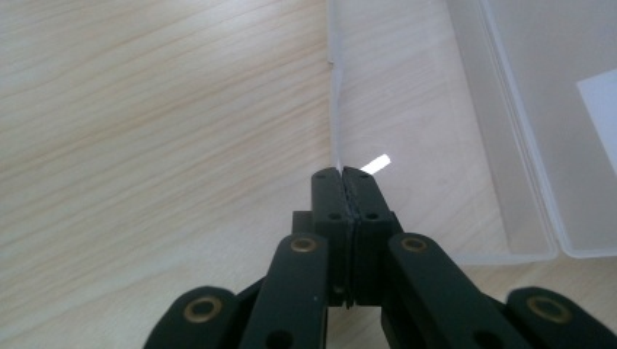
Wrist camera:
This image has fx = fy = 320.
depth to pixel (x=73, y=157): 0.125 meters.
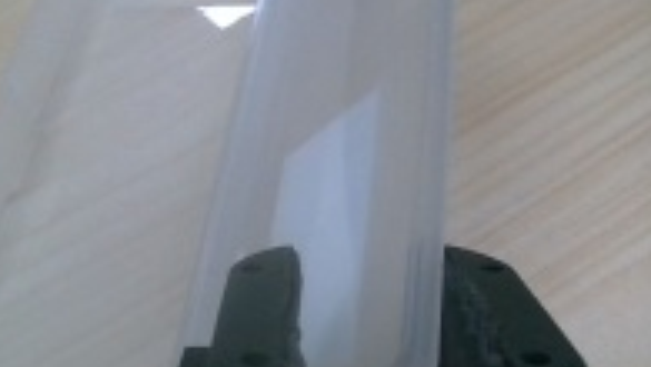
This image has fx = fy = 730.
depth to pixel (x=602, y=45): 0.210 meters.
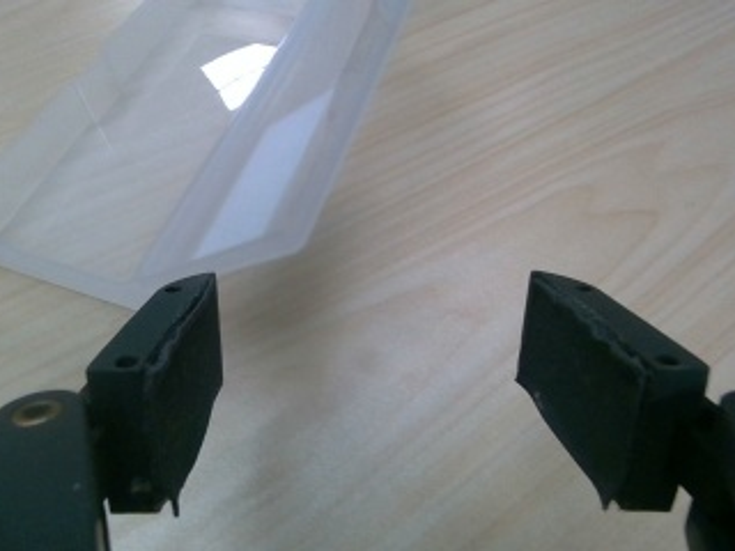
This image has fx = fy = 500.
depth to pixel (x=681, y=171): 0.200 meters.
